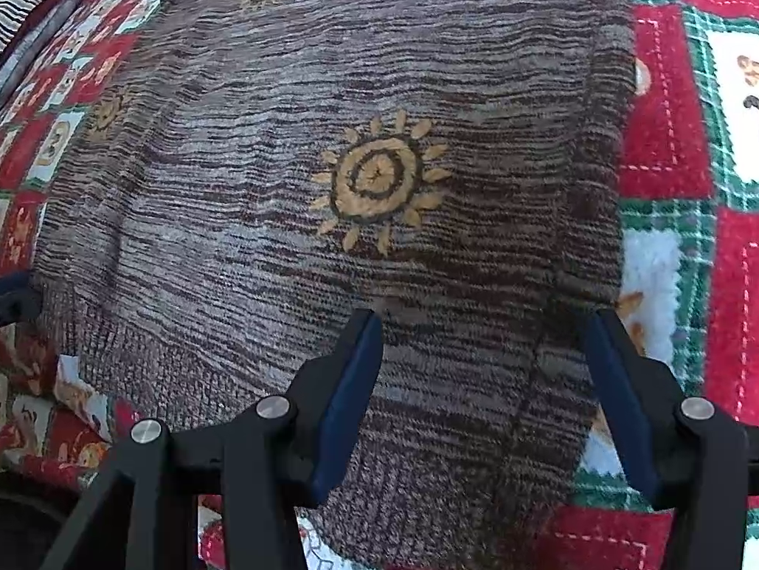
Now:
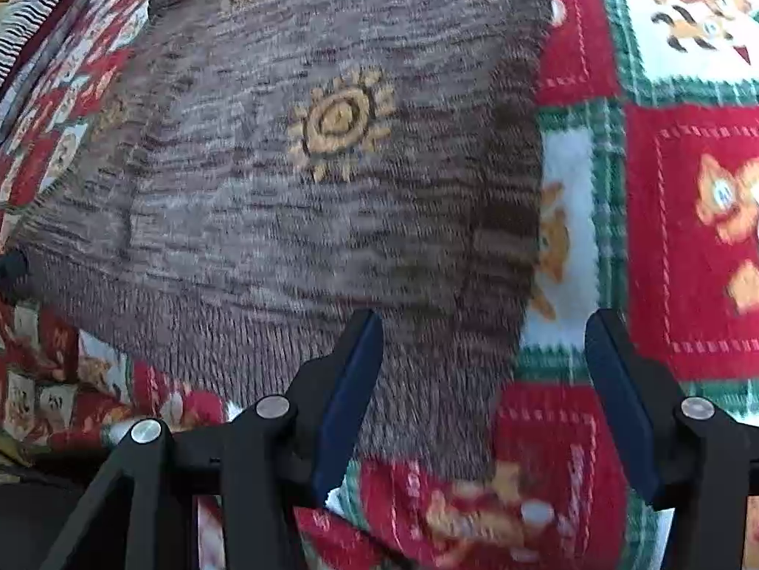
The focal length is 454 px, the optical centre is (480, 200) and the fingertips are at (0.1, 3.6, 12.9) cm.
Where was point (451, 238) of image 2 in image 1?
[509, 348]
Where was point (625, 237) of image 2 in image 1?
[703, 360]
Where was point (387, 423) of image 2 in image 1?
[418, 536]
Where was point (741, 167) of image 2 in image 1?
out of view
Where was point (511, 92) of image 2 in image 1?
[593, 178]
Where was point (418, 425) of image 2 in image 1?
[454, 542]
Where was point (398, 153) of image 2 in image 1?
[450, 233]
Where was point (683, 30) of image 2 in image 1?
out of view
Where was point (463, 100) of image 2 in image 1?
[531, 175]
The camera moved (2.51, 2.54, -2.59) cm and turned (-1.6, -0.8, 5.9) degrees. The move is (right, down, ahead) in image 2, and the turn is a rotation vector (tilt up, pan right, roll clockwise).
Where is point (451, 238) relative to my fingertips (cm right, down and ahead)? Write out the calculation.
Same point in image 1: (509, 348)
Lens distortion: small
Without the rotation = (509, 348) rotated by (1.6, 0.8, -5.9) degrees = (529, 330)
Parallax in y = 330 - 238 = 92 px
Pixels from centre = 330 - 200 = 130 px
Depth = (focal length × move down - pixels from centre × move ahead) / parallax = (454 × 2.54 - 130 × (-2.59)) / 92 = (1153.16 - (-336.7)) / 92 = 1489.86 / 92 = 16.2 cm
Right of the camera = (x - centre x) × depth / focal length = (451 - 480) × 16.2 / 454 = -1.0 cm
Down from the camera = (y - centre y) × depth / focal length = (238 - 200) × 16.2 / 454 = 1.4 cm
Offset = (right, down, depth) - fingertips = (-1.0, 1.4, 16.2) - (0.1, 3.6, 12.9) = (-1.1, -2.2, 3.3) cm
Between the fingers? no
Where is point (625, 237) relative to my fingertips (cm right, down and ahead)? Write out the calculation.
Same point in image 1: (703, 360)
Lens distortion: too large to triangulate
Estimated depth ≈ 14.3 cm
Right of the camera ≈ 4.8 cm
Down from the camera ≈ 1.2 cm
Offset = (right, down, depth) - fingertips = (4.8, 1.2, 14.3) - (0.1, 3.6, 12.9) = (4.7, -2.4, 1.4) cm
Between the fingers? no
